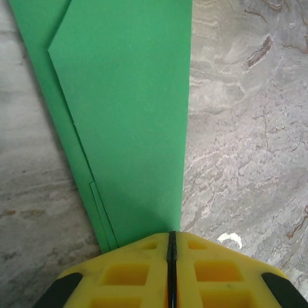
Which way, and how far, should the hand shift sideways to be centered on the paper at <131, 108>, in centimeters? left: 1.2cm
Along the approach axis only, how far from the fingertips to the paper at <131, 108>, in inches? ~0.2in
